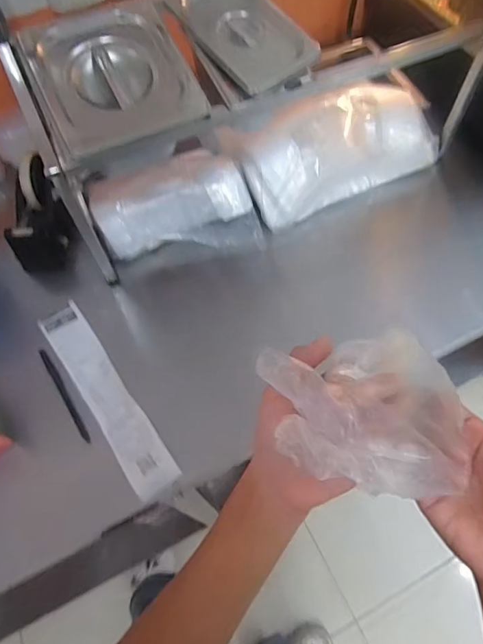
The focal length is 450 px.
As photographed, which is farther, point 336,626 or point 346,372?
point 336,626

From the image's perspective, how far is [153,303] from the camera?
0.72 metres

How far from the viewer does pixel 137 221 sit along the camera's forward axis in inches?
25.79

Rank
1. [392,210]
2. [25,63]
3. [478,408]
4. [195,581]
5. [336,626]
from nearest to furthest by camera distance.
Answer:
[195,581] → [25,63] → [392,210] → [336,626] → [478,408]

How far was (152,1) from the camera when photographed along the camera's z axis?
1.684 feet

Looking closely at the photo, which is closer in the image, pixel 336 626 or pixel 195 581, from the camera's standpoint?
pixel 195 581

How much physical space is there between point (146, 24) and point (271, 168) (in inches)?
9.78

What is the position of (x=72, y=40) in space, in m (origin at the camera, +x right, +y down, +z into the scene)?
(-0.183, -0.304, 0.490)

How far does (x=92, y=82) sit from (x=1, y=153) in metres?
0.32

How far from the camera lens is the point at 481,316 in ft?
2.77

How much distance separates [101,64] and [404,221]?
1.786 ft

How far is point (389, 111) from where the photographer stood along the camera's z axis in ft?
2.31

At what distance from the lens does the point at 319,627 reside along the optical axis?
1.10 meters

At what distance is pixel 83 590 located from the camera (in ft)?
3.60

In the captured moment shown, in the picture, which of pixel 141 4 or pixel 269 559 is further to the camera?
pixel 141 4

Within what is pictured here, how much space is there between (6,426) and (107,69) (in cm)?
43.6

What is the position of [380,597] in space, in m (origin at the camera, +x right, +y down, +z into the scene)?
(0.346, 0.685, 1.125)

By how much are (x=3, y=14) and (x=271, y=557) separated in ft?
2.41

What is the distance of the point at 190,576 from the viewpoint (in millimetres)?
313

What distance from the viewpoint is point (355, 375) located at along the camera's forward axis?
259 mm

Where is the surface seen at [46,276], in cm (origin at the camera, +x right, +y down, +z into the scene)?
(-29.3, -6.9, 68.3)

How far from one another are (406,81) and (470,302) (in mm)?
403

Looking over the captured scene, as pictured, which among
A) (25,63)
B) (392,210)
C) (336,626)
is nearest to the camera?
(25,63)
